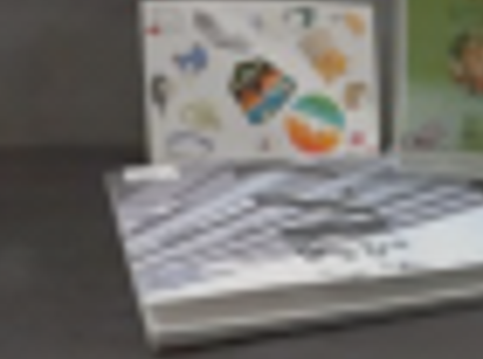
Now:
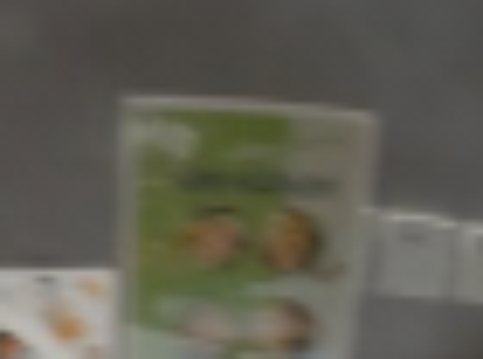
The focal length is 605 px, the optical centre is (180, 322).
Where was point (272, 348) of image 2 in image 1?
out of view
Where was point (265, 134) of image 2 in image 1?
out of view
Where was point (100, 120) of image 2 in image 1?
out of view
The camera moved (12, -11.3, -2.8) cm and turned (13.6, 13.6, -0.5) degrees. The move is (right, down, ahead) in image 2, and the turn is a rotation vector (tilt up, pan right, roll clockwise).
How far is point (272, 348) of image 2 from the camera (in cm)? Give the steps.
Match in image 1: out of view, so can't triangulate
Estimated depth: about 56.0 cm
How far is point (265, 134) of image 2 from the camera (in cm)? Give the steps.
Match in image 1: out of view, so can't triangulate
Estimated depth: about 48.7 cm
